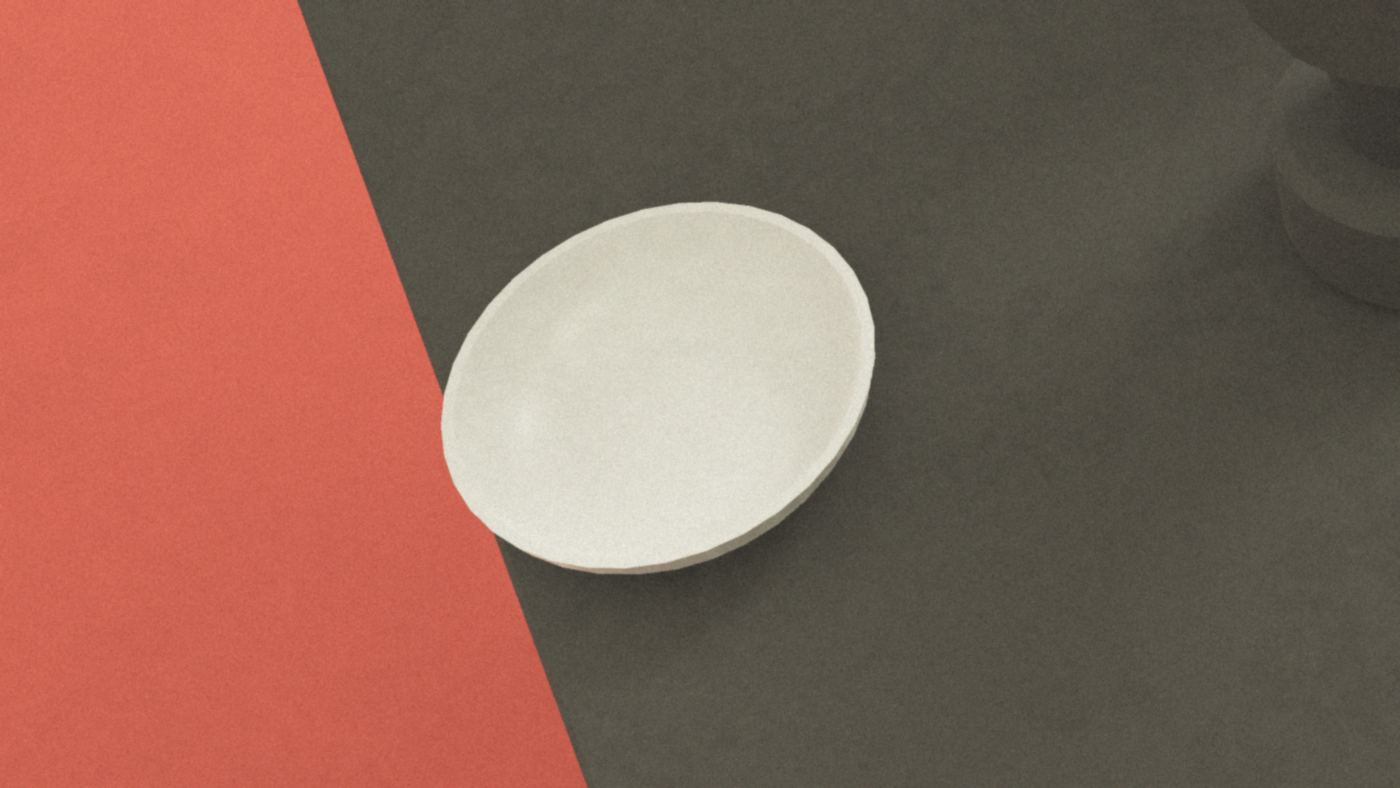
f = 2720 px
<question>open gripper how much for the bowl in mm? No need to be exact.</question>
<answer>about 109 mm</answer>
